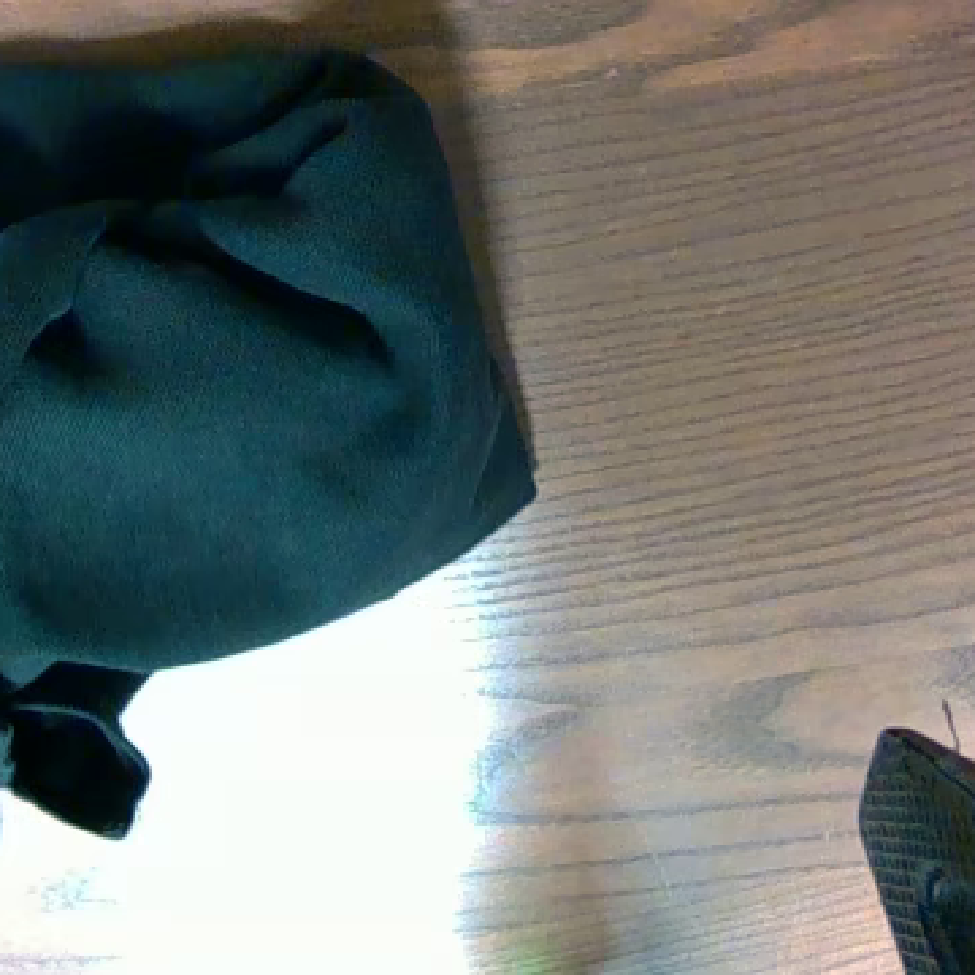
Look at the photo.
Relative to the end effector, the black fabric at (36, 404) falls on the left.
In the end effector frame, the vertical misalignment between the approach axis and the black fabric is two centimetres up.
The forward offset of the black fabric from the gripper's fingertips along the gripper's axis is eight centimetres.
